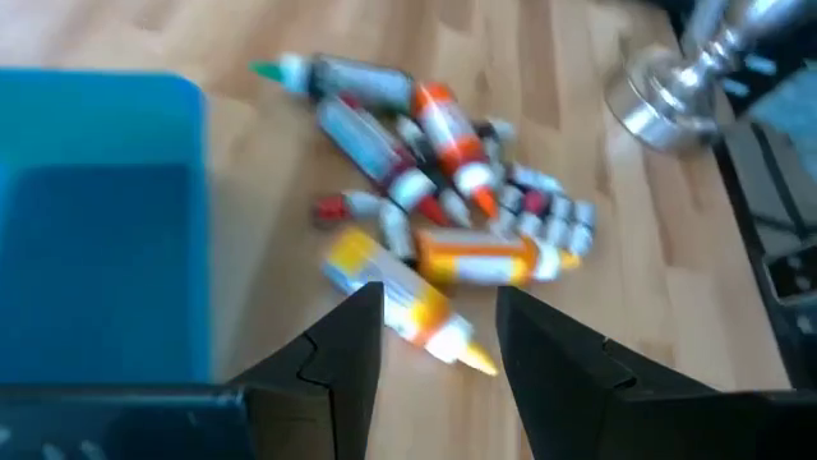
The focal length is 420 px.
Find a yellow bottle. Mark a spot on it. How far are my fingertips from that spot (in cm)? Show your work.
Where the fingertips would meet: pixel (449, 306), depth ≈ 11.0 cm
Yellow bottle: pixel (407, 304), depth ≈ 23.7 cm
Ahead = object depth - fingertip depth = 23.7 - 11.0 = 12.7 cm
Right of the fingertips ≈ -1.2 cm
Down from the fingertips ≈ 2.2 cm
Distance = √(ahead² + right² + down²) = √(12.7² + (-1.2)² + 2.2²) = 12.9 cm
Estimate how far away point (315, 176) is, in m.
0.30
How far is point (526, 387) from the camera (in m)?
0.09
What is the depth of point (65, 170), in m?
0.26
